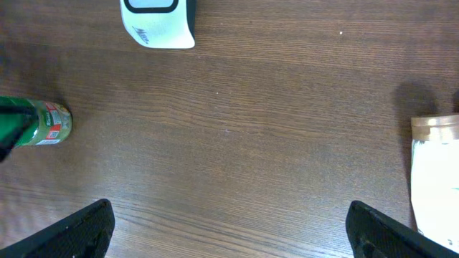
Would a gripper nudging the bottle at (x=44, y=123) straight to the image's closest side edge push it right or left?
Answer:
Left
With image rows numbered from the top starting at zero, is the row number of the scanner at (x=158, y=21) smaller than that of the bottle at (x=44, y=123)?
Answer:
Yes
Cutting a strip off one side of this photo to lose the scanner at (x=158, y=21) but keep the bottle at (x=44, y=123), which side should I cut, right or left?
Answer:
Right
